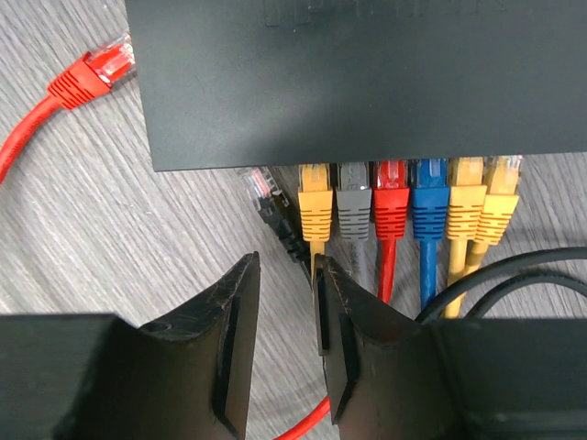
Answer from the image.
From the hand's current position, the red plug at 392,192 is to the right.
Along the camera's viewing axis, the red plug at 392,192 is 13 centimetres out.
